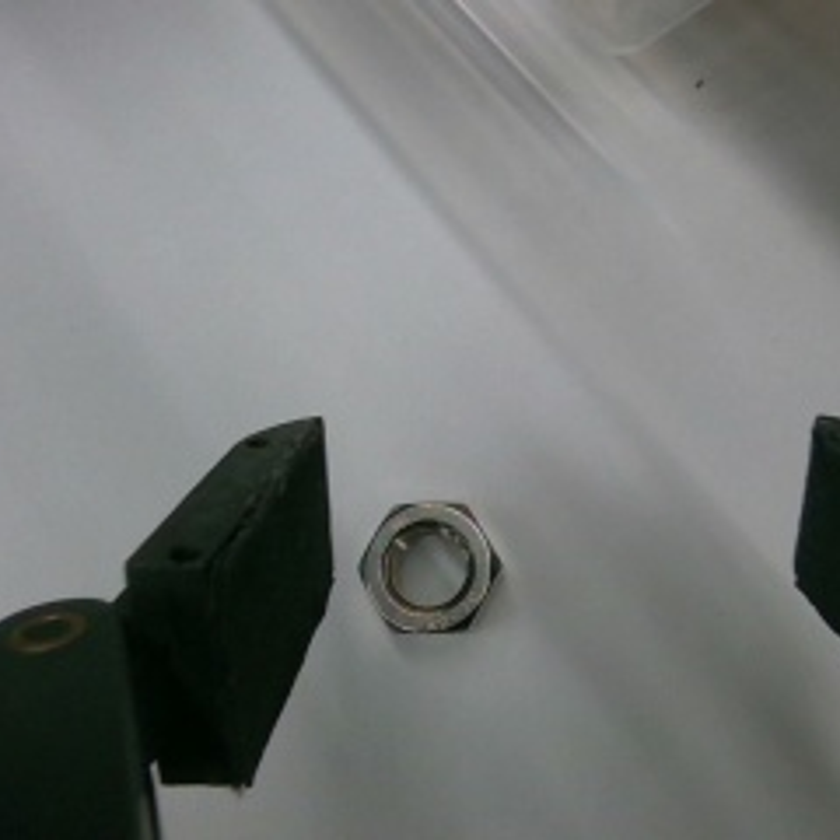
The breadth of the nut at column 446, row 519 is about 0.021 m.
